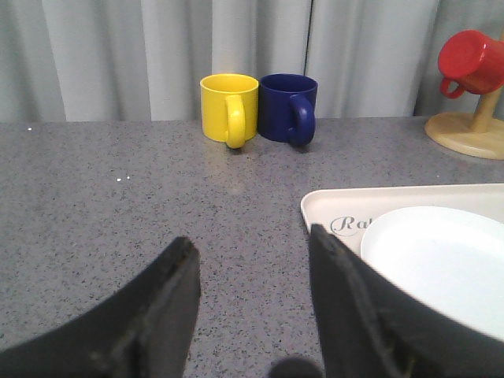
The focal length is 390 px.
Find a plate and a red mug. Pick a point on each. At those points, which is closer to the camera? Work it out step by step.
Plate: pixel (442, 253), depth: about 38.4 cm
Red mug: pixel (471, 57), depth: about 49.8 cm
Compare the depths: 38.4 < 49.8
Answer: plate
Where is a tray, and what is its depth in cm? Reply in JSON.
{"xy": [345, 212], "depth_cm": 44.1}
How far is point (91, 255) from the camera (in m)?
0.375
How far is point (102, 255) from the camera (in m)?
0.376
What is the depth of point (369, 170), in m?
0.527
